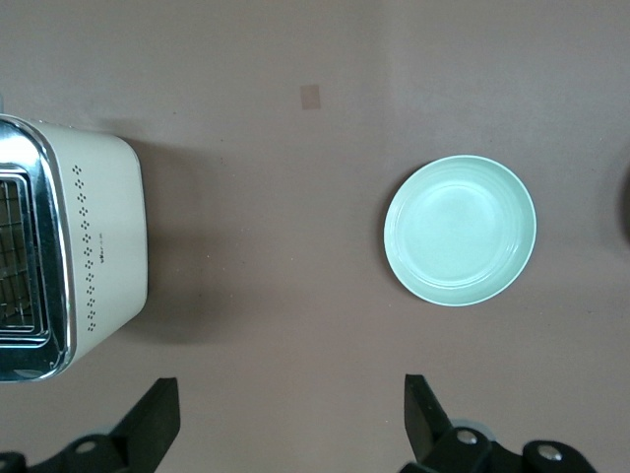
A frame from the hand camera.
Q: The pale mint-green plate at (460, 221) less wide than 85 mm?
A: no
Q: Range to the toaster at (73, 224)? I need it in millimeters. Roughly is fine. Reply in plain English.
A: It's 352 mm away.
